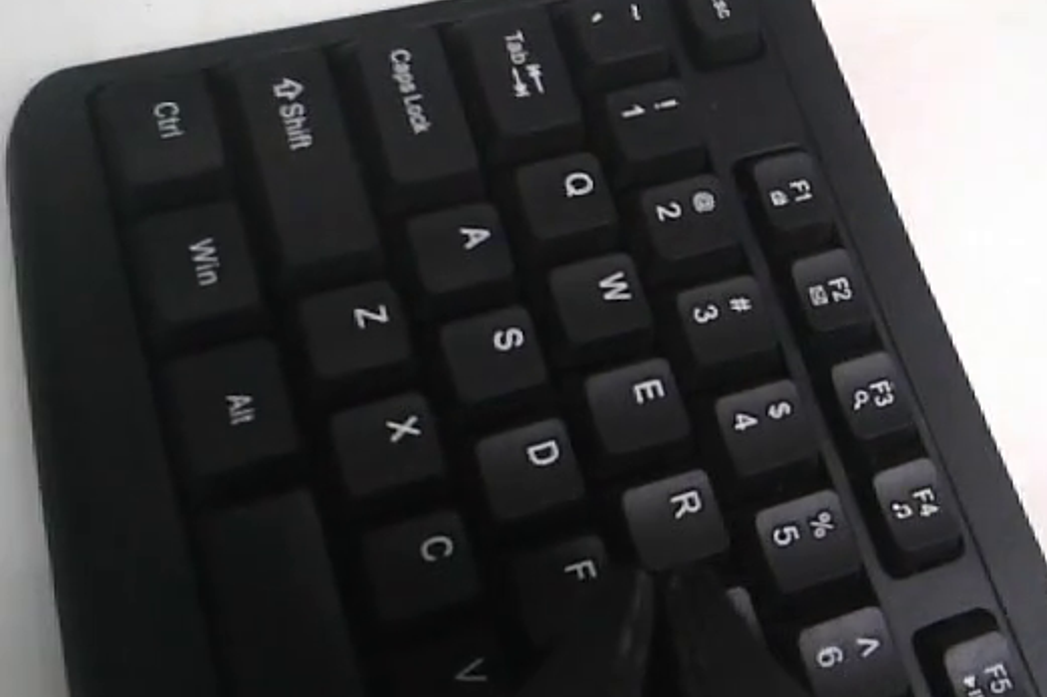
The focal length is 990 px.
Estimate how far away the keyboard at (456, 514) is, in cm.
15.0
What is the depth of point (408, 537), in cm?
14.3
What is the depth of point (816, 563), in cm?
15.0
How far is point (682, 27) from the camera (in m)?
0.174
